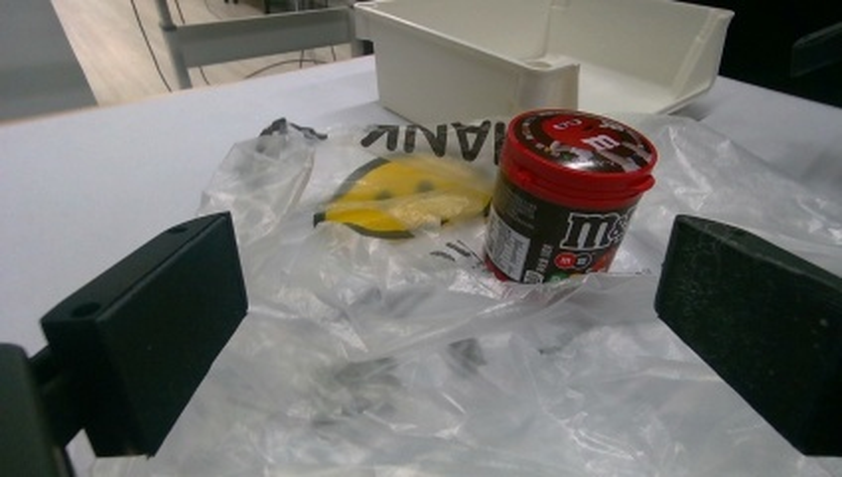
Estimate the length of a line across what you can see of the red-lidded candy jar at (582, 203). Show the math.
Physical size: about 6.0 cm
Endpoints: (494, 187), (633, 213)
Size in pixels = sqrt((633 - 494)^2 + (213 - 187)^2) = 141 px
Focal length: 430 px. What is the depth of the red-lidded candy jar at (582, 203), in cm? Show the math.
Depth = focal length * physical size / size in pixels = 430 * 6.0 / 141 = 18.3 cm
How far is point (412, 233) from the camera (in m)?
0.235
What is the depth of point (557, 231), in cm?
18.5
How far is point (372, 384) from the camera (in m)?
0.166
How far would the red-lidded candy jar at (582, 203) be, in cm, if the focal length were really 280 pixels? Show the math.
Depth = focal length * physical size / size in pixels = 280 * 6.0 / 141 = 11.9 cm
